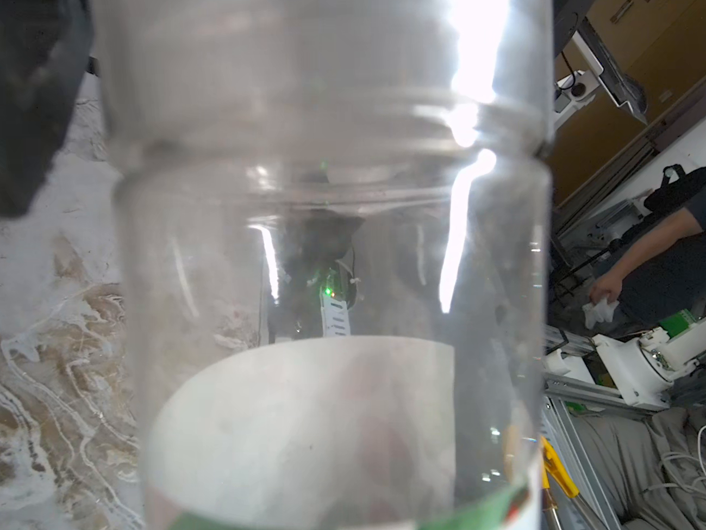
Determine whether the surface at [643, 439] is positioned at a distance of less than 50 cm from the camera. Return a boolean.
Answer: false
